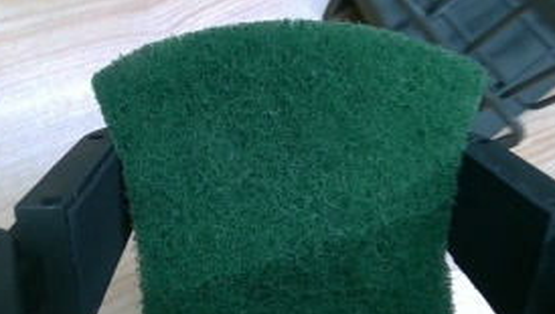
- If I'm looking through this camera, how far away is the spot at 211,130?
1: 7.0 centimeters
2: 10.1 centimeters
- 1
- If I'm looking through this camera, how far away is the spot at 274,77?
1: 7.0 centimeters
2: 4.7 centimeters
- 1
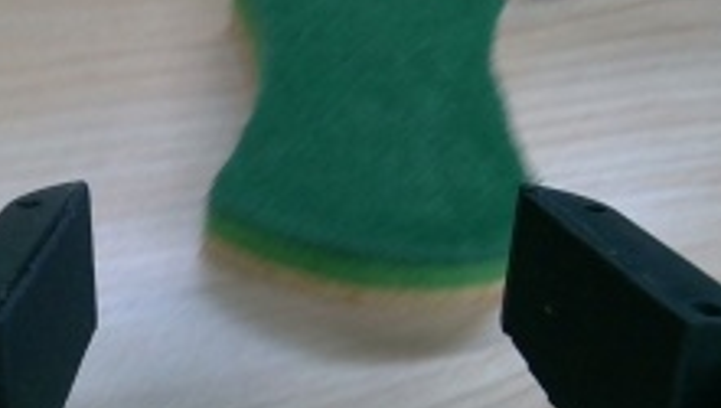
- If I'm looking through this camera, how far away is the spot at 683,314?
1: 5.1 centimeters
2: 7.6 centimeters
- 2
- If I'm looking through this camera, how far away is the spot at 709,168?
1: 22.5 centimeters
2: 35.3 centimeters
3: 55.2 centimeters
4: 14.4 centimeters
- 1
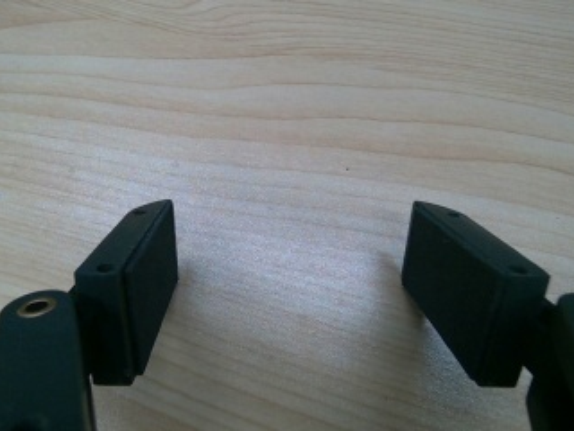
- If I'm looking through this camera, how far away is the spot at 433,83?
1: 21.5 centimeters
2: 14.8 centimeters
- 2
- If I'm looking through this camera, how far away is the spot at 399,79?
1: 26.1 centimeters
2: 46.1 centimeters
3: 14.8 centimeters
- 3
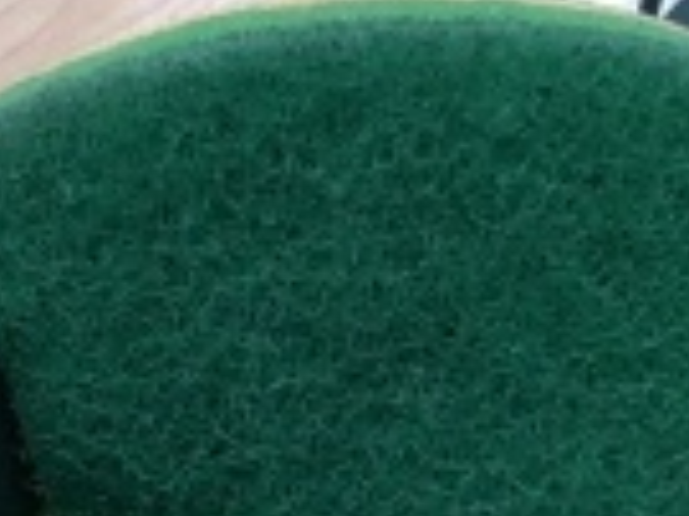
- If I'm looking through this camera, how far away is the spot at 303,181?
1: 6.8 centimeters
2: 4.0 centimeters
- 1
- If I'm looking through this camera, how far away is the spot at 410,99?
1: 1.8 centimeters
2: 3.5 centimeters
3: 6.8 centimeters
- 3
